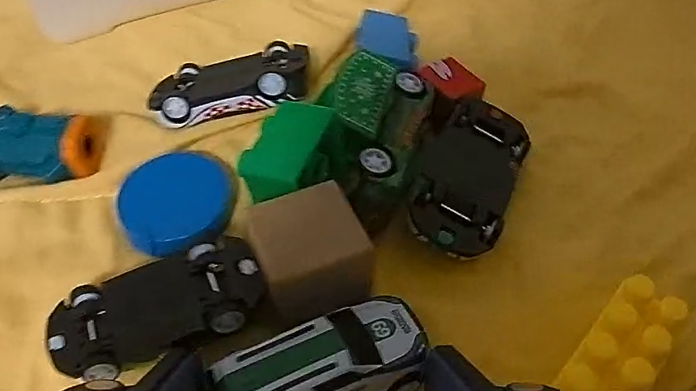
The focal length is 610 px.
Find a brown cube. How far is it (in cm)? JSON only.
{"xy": [314, 252], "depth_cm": 16.2}
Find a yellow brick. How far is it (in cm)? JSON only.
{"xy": [630, 333], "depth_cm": 14.7}
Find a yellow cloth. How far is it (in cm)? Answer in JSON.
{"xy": [556, 99], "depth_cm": 23.3}
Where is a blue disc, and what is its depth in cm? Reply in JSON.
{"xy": [174, 202], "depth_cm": 19.5}
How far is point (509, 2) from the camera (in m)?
0.275
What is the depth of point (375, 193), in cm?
18.1
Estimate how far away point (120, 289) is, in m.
0.168
